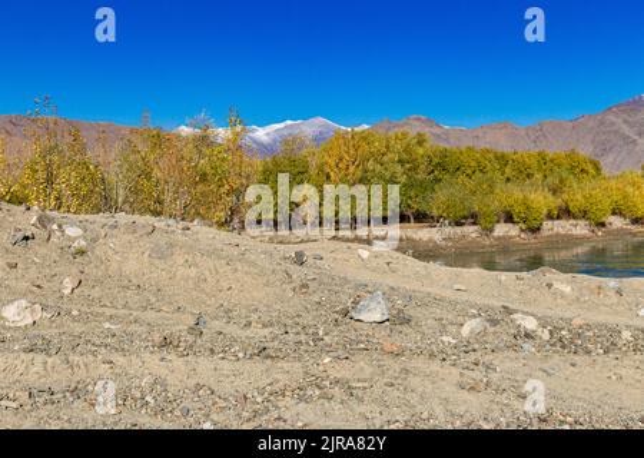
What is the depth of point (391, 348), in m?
8.477
